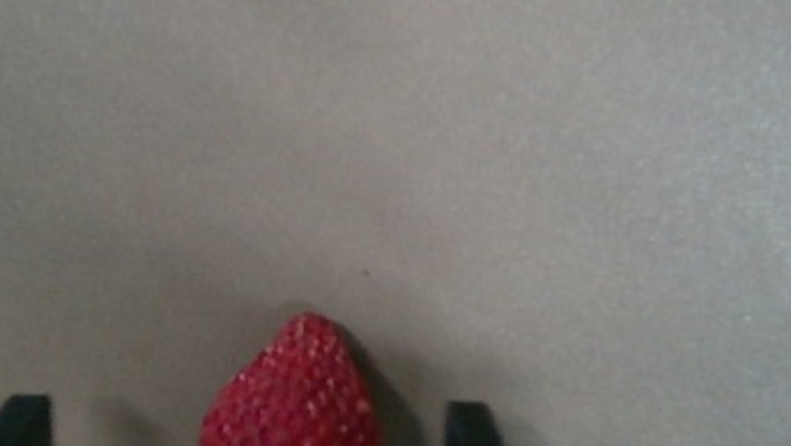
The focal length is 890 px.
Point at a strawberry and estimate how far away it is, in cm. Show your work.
Location: (288, 433)
Opposite edges: (201, 428), (378, 428)
Apparent size = 378 - 201 = 177 px
Physical size ≈ 2.9 cm
Distance = focal length · physical size / apparent size = 890 · 2.9 / 177 = 14.6 cm
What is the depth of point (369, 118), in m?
0.158
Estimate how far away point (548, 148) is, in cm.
15.5
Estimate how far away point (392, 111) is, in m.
0.158
